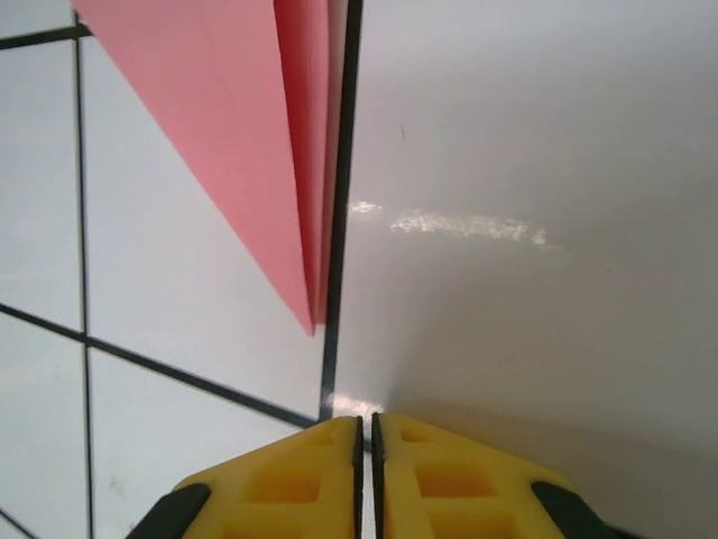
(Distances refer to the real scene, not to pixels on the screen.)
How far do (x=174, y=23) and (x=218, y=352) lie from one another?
0.291ft

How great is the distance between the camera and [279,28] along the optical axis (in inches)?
3.90

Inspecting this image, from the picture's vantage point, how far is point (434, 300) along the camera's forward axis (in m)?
0.091

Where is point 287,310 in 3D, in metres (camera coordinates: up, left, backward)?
(-0.009, 0.017, -0.109)

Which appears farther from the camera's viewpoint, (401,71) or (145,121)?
(145,121)

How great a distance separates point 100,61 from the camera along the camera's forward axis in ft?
0.435

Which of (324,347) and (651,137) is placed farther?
(324,347)

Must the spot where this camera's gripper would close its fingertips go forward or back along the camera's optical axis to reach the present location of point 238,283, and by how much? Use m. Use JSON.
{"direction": "forward", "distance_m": 0.023}

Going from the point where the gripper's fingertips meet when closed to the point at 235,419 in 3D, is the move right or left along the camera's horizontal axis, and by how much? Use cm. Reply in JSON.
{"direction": "left", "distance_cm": 3.6}

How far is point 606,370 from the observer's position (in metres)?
0.077

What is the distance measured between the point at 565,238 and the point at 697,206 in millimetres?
19

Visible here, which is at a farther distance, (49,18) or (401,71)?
(49,18)

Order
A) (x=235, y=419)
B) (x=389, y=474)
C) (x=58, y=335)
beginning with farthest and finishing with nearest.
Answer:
1. (x=58, y=335)
2. (x=235, y=419)
3. (x=389, y=474)

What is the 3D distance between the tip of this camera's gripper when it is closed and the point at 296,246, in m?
0.045

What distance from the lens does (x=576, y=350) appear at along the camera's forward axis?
0.258ft

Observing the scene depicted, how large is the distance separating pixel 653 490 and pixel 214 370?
10.4 centimetres

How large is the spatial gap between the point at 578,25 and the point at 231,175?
8.1 centimetres

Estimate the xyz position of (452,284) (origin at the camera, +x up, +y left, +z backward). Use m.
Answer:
(-0.002, -0.019, -0.088)

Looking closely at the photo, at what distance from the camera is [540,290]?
80 millimetres

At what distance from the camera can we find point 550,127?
7.7cm

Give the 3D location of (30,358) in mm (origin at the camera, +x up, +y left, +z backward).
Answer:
(-34, 131, -175)

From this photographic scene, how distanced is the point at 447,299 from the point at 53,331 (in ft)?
0.501

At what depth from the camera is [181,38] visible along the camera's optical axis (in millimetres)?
116

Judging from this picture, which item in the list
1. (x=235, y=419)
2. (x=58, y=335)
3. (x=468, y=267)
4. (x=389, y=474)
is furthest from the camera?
(x=58, y=335)

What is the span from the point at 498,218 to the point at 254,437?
86mm

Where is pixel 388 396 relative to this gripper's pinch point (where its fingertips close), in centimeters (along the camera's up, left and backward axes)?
(0.7, -0.5, -0.5)

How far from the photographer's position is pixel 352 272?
0.325 feet
